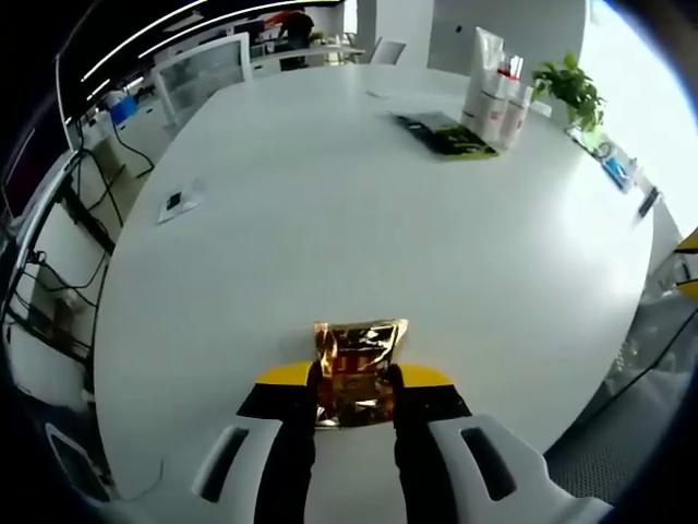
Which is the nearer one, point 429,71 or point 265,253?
point 265,253

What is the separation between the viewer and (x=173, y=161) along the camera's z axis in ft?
0.89

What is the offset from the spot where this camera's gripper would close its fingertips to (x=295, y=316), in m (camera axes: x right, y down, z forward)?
(-0.034, -0.016, 0.014)

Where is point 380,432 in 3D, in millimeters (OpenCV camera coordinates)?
(15, 93, 100)

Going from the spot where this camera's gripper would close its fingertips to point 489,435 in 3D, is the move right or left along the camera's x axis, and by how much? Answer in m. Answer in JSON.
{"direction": "right", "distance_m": 0.042}

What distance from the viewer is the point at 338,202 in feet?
0.64

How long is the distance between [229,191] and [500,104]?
373 millimetres

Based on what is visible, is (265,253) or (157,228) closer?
(265,253)

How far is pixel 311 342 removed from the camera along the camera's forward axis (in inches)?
5.09

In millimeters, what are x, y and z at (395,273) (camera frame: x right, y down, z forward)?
(28, 8, 155)

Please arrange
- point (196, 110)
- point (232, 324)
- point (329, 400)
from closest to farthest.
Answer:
point (329, 400), point (232, 324), point (196, 110)

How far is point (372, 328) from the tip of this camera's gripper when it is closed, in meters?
0.02

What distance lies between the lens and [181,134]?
0.35 metres

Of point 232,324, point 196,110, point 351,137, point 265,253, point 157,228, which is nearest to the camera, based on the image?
point 232,324

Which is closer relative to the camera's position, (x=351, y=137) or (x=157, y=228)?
(x=157, y=228)

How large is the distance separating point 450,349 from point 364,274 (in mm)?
75

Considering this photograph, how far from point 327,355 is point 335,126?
0.969 feet

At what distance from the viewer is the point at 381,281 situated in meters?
0.15

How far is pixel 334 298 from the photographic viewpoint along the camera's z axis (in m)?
0.14

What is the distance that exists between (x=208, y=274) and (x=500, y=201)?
0.915ft

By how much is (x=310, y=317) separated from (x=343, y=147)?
0.20 meters

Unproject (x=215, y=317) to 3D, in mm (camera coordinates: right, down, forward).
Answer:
(-95, 38, 136)

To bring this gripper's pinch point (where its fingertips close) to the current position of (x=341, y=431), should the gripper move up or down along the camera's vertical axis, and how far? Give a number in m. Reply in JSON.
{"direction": "down", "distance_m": 0.042}

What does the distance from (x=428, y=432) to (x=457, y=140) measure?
0.33m

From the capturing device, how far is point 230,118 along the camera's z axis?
35.3 cm

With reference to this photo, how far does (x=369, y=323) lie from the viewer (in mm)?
129

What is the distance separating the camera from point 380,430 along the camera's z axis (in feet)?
0.33
